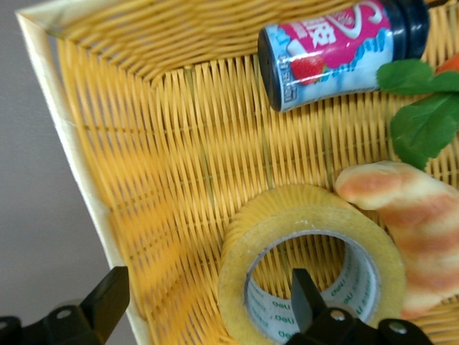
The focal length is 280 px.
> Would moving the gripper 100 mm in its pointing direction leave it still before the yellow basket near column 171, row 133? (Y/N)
N
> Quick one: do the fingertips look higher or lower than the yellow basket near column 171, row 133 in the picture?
Lower
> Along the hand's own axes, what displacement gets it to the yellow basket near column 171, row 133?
Left by 32 mm / up by 84 mm / forward by 44 mm
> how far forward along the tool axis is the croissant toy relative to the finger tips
Approx. 10 mm
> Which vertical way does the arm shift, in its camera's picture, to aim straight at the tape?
Up
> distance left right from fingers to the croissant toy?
Right by 126 mm
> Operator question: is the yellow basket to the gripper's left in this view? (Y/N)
Y
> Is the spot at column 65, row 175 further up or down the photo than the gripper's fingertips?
Up
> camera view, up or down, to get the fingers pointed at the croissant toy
Up
